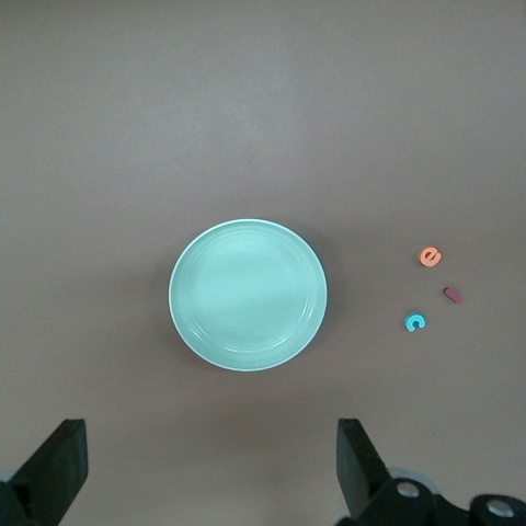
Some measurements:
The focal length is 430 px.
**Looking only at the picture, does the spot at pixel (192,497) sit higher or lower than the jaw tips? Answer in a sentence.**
The spot at pixel (192,497) is lower in the picture.

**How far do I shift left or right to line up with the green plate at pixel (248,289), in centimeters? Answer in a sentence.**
Laterally, the green plate at pixel (248,289) lies away from the gripper tips by 2.0 cm right.

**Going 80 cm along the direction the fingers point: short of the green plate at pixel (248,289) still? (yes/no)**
no

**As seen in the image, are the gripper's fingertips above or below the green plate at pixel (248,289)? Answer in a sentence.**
The gripper's fingertips appear below the green plate at pixel (248,289) in the image.

